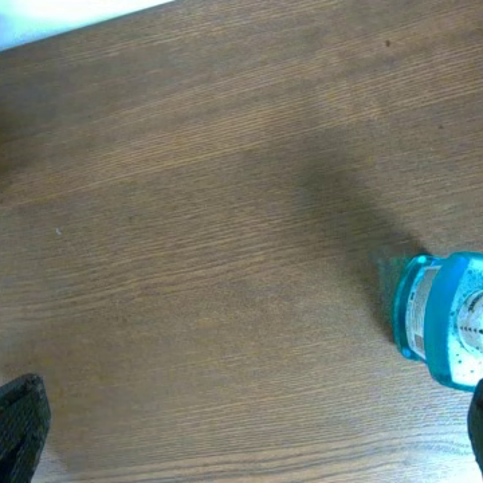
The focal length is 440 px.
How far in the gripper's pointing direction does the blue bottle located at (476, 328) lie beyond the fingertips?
7.9 centimetres.
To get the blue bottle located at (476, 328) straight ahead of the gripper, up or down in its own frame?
Down.
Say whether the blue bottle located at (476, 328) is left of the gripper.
Nope.
